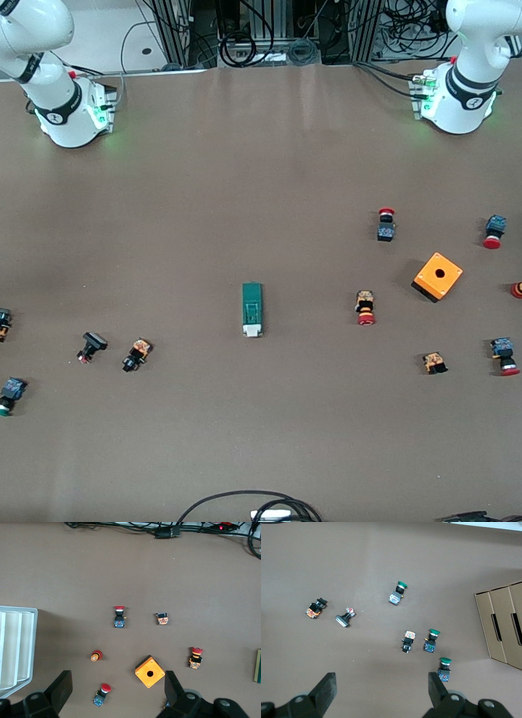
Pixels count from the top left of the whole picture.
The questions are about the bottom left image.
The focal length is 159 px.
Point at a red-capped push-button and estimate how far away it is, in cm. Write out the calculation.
Location: (101, 694)
Endpoints: (96, 704), (107, 684)
Apparent size = √((107 − 96)² + (704 − 684)²) = 23 px
Real size ≈ 8.4 cm
Depth = focal length × real size / apparent size = 159 × 8.4 / 23 = 58.1 cm
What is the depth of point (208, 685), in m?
0.600
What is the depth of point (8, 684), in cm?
51.3
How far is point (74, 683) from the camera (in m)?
0.612
